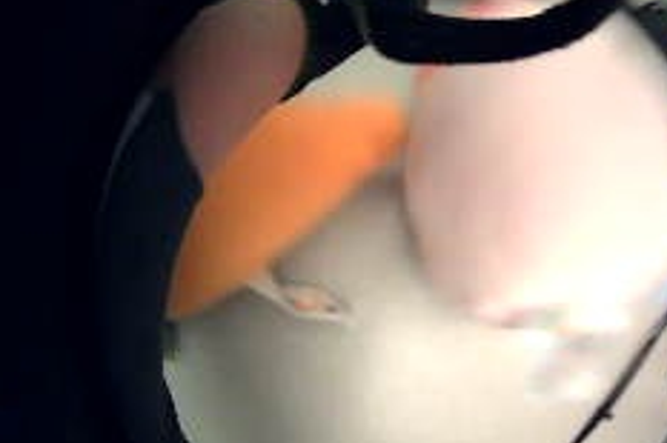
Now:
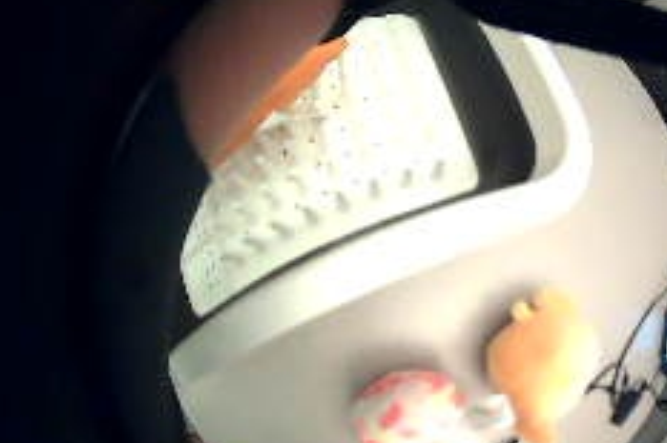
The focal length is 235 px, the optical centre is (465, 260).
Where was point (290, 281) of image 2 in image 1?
moved
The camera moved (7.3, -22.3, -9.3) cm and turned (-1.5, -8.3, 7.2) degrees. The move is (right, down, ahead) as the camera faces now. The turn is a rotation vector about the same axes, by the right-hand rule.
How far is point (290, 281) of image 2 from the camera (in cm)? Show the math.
Match in image 1: it moved, so can't triangulate
Depth ≈ 7.6 cm
